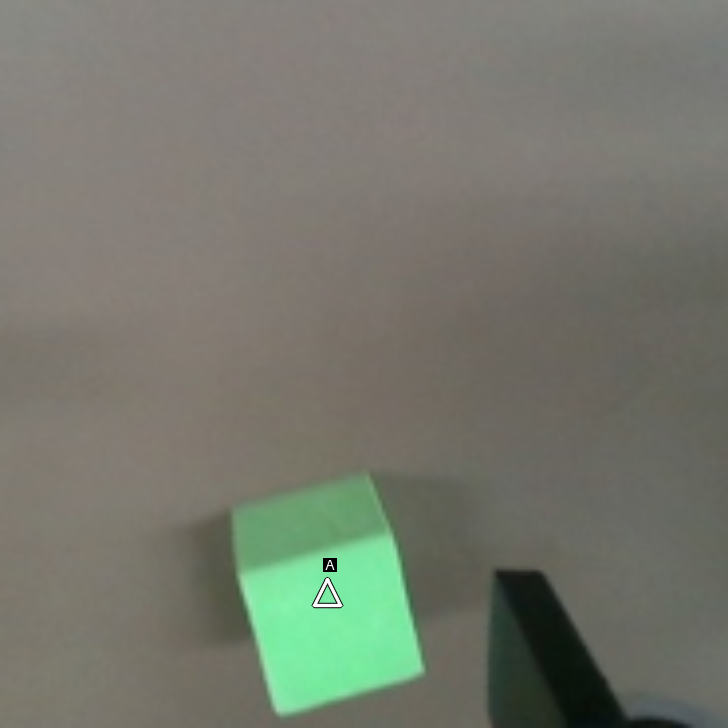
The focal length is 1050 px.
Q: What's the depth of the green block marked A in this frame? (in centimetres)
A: 39.0 centimeters or so.
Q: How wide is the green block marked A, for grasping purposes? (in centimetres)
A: Close to 6.1 centimeters.
